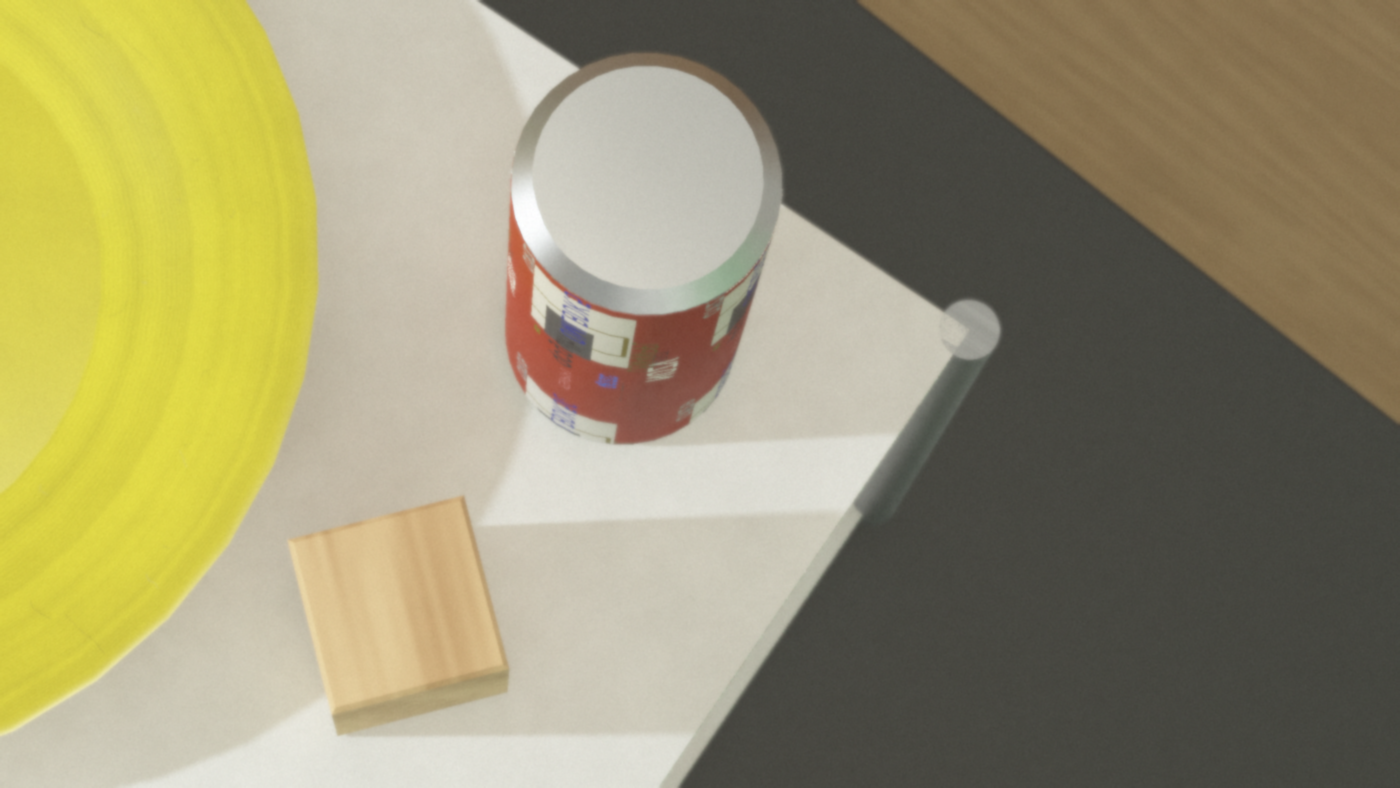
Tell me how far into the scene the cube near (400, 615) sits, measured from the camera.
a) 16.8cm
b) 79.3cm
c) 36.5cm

b

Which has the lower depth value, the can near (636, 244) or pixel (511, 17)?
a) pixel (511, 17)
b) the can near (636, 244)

b

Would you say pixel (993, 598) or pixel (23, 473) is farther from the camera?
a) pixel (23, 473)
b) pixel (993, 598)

b

